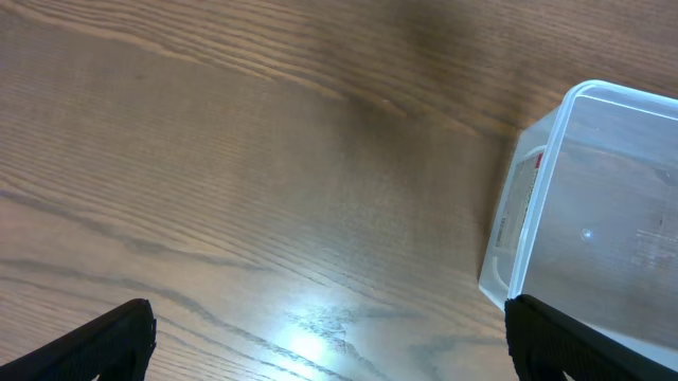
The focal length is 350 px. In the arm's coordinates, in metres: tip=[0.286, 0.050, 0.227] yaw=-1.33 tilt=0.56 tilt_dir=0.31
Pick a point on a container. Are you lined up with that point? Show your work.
Container: at (583, 247)
Spot straight below the gripper: (349, 250)
Gap right in the image ≈ 0.220 m
Gap up in the image ≈ 0.007 m
Image right, in the arm's axes = (cos(yaw), sin(yaw)) = (cos(-1.33), sin(-1.33)) = (0.238, -0.971)
Image up, in the arm's axes = (-sin(yaw), cos(yaw)) = (0.971, 0.238)
Move = gap right × image right + gap up × image up = 0.220 × (0.238, -0.971) + 0.007 × (0.971, 0.238) = (0.059, -0.212) m
Goal = tip + move = (0.286, 0.050) + (0.059, -0.212) = (0.345, -0.162) m
Length of the move = √(0.059² + (-0.212)²) = 0.220 m
Lined up (within 0.02 m)? 0.220 ≥ 0.02, so no
